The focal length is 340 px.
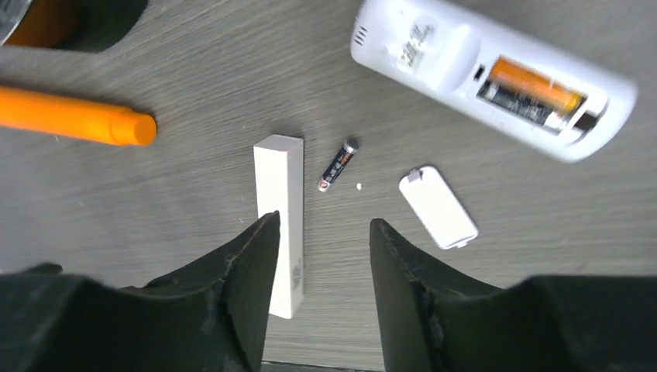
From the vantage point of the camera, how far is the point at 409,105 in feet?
0.675

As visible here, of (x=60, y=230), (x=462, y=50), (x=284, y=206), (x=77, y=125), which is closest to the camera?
(x=462, y=50)

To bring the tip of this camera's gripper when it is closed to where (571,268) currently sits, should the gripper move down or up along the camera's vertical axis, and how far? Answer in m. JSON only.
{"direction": "down", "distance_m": 0.036}

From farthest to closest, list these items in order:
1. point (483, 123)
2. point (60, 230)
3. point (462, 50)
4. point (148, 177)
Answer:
1. point (60, 230)
2. point (148, 177)
3. point (483, 123)
4. point (462, 50)

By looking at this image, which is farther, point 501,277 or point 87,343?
point 501,277

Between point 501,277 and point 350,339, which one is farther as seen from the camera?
point 350,339

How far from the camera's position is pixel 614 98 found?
156 millimetres

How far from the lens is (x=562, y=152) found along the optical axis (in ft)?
0.568

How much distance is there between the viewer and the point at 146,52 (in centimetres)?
25.1

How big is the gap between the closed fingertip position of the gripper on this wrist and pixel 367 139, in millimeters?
93

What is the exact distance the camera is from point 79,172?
13.30 inches

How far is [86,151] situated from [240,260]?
31.5cm

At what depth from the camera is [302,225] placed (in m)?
0.266

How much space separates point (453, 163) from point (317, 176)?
0.095m

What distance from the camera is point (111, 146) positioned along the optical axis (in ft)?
1.007

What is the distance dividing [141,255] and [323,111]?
0.899 ft

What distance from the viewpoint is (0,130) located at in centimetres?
35.1

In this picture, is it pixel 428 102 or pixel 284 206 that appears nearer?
pixel 428 102

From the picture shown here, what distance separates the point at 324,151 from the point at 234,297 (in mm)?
165

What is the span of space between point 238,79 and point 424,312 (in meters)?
0.216

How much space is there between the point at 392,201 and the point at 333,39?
0.114 meters

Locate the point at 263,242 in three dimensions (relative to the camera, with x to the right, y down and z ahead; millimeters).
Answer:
(-24, 19, 117)

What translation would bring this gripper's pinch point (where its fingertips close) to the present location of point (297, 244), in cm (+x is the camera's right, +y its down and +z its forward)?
(-2.3, 2.8, 11.5)

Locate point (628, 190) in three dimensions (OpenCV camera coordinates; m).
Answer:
(0.167, 0.002, 0.186)

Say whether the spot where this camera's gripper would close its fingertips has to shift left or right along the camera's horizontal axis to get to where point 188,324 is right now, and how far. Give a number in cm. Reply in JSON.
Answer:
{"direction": "left", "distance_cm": 2.1}

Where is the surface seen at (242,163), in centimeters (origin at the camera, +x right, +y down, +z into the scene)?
(-6.9, -1.9, 26.5)

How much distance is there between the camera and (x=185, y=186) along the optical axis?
29.7 cm
